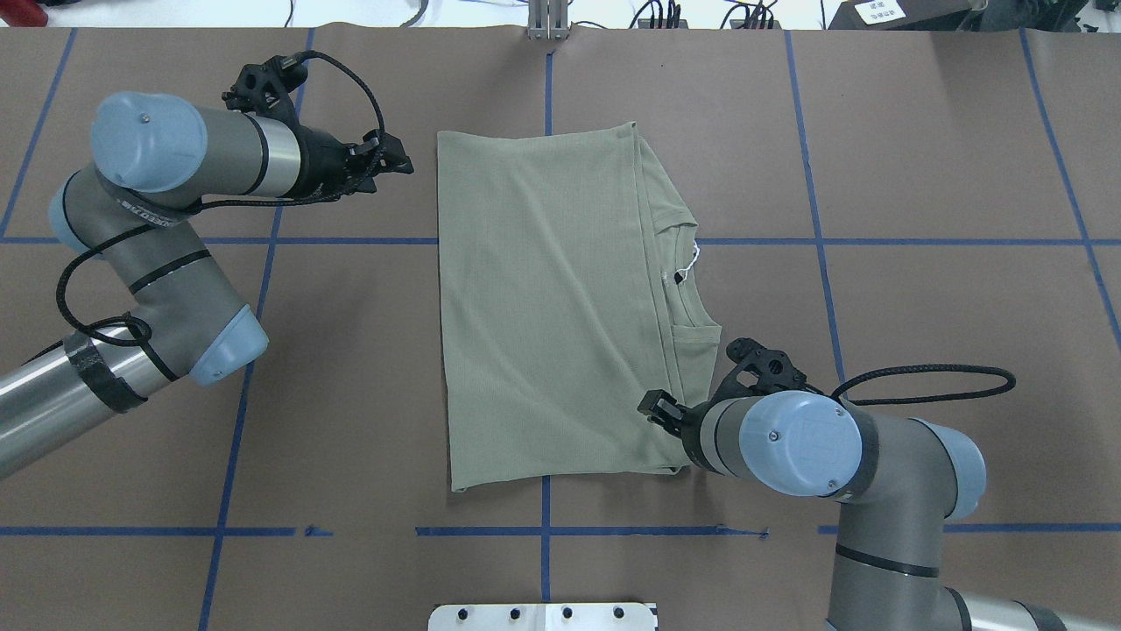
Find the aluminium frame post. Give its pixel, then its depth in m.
(546, 19), 0.991 m
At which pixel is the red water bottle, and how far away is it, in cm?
(16, 13), 112.1 cm
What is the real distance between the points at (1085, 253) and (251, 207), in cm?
123.2
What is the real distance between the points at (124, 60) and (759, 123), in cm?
104.8
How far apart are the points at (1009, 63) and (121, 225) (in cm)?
127.7
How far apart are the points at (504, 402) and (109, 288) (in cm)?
58.8
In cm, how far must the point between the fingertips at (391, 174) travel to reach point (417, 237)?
14.0
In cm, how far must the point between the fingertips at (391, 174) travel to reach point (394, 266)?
15.8
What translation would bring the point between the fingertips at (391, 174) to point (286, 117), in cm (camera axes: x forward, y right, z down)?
-17.6, -5.2, -1.5
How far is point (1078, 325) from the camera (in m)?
0.860
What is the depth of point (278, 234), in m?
0.897
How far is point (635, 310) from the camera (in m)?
0.852
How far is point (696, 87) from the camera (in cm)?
99.9
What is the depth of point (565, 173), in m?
0.930
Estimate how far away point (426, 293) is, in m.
0.865
